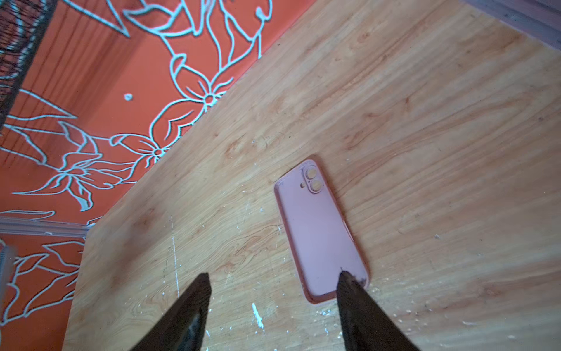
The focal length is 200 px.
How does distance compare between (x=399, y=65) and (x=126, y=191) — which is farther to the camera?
(x=126, y=191)

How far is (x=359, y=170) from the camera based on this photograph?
0.761 ft

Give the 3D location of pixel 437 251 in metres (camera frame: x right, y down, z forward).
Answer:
(0.144, 0.067, 0.173)

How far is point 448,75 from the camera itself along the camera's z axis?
20.8cm

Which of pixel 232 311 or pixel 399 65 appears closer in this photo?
pixel 399 65

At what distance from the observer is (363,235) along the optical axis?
0.210m

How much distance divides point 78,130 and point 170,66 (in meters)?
0.281

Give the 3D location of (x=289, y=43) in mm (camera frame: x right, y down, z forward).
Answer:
(30, -228, 379)

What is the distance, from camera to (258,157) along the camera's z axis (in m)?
0.337

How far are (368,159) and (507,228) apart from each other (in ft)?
0.388

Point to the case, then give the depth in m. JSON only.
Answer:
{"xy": [321, 231], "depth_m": 0.231}

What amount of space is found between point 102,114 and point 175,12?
28.6 centimetres

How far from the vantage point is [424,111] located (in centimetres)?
21.1

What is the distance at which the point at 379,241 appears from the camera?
0.200 m

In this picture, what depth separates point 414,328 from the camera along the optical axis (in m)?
0.167

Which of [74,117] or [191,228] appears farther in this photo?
[74,117]

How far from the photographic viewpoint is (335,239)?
0.721 ft

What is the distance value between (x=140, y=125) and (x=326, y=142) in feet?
1.593
